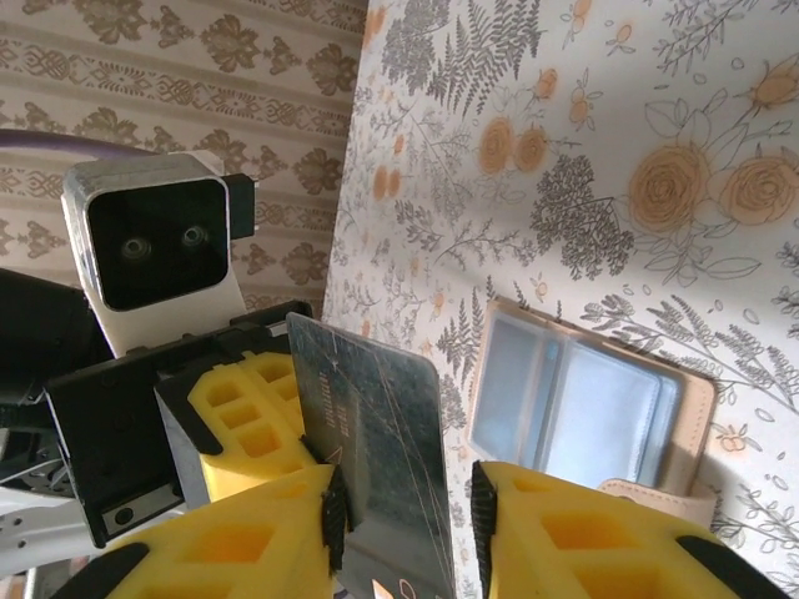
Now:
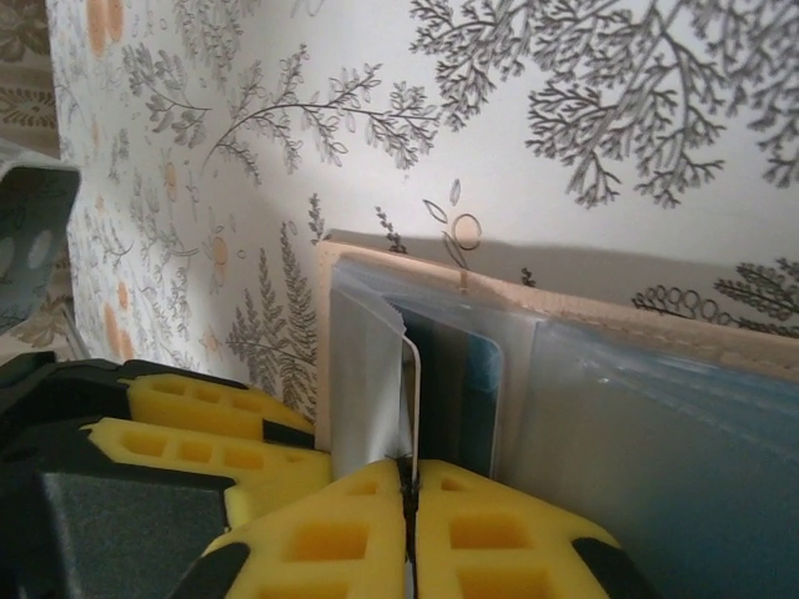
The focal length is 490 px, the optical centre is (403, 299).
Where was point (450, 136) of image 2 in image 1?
[539, 257]
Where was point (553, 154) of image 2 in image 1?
[567, 265]
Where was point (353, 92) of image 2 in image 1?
[509, 238]
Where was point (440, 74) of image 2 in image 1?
[537, 237]
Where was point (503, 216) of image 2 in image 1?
[553, 283]
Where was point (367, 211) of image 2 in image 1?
[510, 283]
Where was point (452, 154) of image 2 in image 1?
[540, 263]
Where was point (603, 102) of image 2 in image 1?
[579, 251]
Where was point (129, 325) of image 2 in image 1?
hidden
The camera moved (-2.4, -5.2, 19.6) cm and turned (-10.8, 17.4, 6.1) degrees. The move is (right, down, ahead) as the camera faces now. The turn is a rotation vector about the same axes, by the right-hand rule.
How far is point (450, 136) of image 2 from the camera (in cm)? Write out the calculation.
In image 1: (539, 257)
Lens distortion: small
With the camera's turn undone = (539, 257) rotated by (10.8, -17.4, -6.1) degrees = (379, 157)
Disparity in x = 379 - 450 = -71 px
Pixels from centre = 379 - 403 = -24 px
Depth = (focal length · move right - pixels from centre · move ahead) / disparity = (490 · (-2.4) - (-24) · 19.6) / (-71) = (-1176 - (-470.4)) / (-71) = -705.6 / (-71) = 9.9 cm
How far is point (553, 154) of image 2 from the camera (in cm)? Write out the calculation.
In image 1: (567, 265)
Lens distortion: small
With the camera's turn undone = (567, 265) rotated by (10.8, -17.4, -6.1) degrees = (406, 164)
Disparity in x = 406 - 553 = -147 px
Pixels from centre = 406 - 403 = 3 px
Depth = (focal length · move right - pixels from centre · move ahead) / disparity = (490 · (-2.4) - 3 · 19.6) / (-147) = (-1176 - 58.8) / (-147) = -1234.8 / (-147) = 8.4 cm
